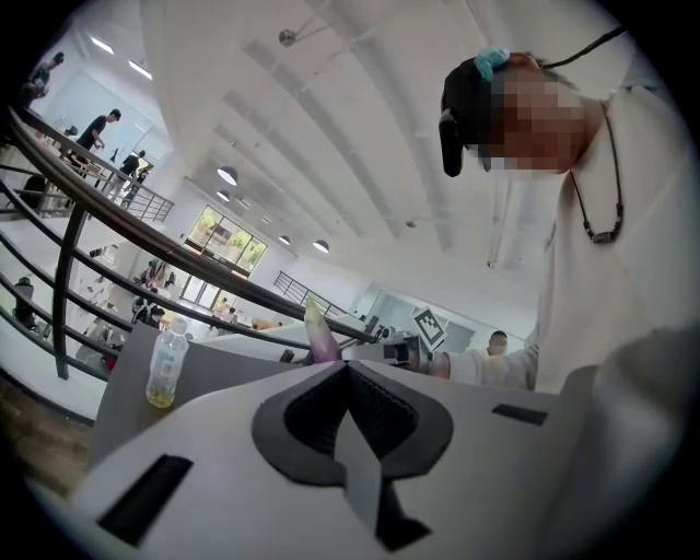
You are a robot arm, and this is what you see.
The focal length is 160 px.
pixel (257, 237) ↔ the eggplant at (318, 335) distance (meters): 8.24
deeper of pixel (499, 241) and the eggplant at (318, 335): pixel (499, 241)
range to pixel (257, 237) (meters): 7.10
